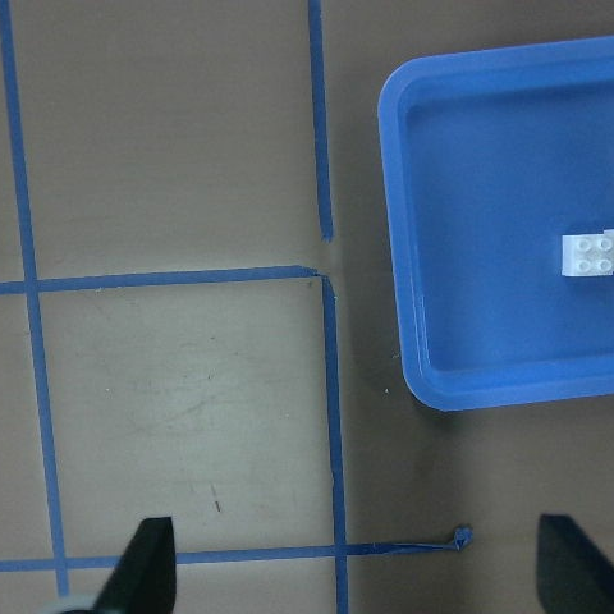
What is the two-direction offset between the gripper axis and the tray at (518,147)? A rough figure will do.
0.15 m right, 0.15 m up

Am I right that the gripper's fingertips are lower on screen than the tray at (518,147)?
yes

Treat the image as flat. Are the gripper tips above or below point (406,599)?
above

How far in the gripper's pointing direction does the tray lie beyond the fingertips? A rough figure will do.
0.33 m

